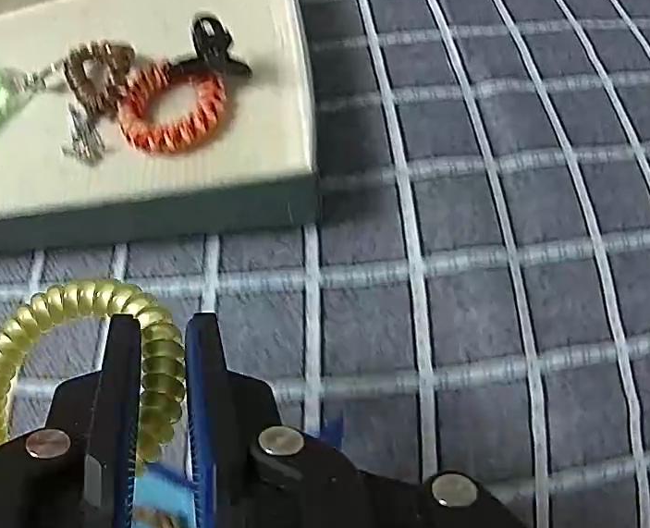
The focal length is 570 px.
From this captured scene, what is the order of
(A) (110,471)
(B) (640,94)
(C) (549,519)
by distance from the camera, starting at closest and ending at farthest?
(A) (110,471) < (C) (549,519) < (B) (640,94)

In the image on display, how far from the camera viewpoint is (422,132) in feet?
0.801

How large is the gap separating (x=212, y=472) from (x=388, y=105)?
20.9 centimetres

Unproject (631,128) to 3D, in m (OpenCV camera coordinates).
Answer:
(0.150, -0.055, 0.238)

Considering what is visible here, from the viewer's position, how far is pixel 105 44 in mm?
268

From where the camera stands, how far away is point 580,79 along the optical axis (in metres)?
0.254

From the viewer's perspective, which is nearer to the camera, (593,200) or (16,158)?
(593,200)

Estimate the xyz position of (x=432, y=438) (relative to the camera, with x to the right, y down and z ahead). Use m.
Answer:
(0.038, 0.058, 0.184)

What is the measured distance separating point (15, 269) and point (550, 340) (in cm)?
22.1

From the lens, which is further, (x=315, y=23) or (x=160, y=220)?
(x=315, y=23)

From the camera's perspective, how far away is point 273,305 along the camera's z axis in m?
0.210

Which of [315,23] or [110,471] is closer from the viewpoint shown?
[110,471]

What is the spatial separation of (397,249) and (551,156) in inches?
3.30

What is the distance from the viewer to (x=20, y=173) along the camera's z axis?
24.6 cm

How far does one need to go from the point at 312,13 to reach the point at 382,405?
20.8cm

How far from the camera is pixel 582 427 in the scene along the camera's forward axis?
180 millimetres

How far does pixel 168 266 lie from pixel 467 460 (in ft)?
0.444

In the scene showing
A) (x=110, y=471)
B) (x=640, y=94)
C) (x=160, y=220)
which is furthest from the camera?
(x=640, y=94)

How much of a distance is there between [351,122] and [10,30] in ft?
0.792

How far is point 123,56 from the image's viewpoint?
0.253 meters

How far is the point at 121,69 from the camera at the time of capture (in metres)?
0.250

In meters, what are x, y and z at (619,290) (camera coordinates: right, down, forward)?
(0.117, 0.014, 0.203)

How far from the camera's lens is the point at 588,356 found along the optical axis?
0.192m
